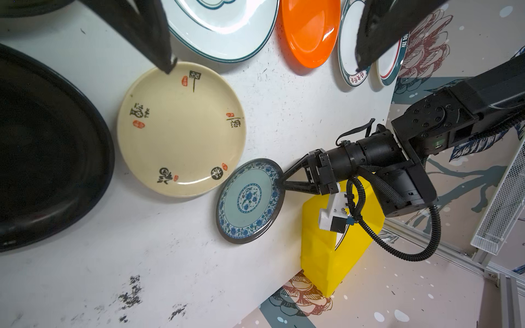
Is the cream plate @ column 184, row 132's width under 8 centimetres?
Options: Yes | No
No
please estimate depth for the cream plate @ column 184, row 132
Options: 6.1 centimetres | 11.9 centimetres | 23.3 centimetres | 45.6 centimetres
23.3 centimetres
